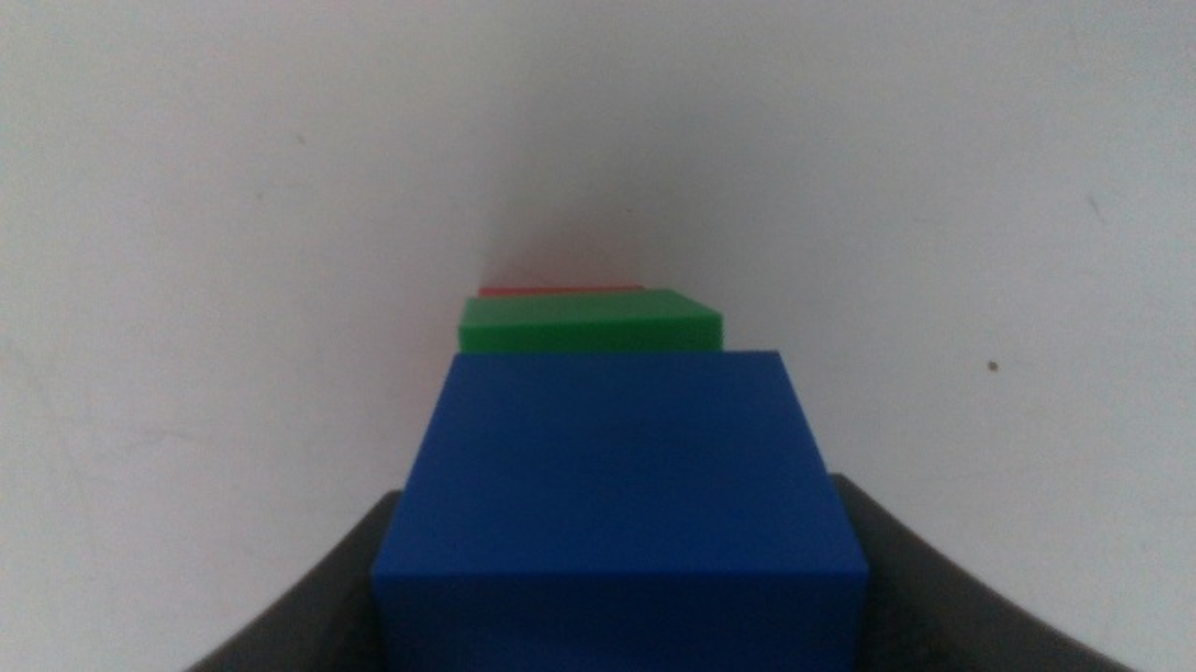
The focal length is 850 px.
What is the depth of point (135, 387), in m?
0.254
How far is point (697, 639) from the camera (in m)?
0.103
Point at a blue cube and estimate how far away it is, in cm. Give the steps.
Position in the image: (621, 538)
Edges: (397, 512), (843, 512)
Size in the image = 843 - 397 = 446 px
Real size ≈ 5.6 cm
Depth = focal length × real size / size in the image = 850 × 5.6 / 446 = 10.7 cm
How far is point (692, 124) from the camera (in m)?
0.267
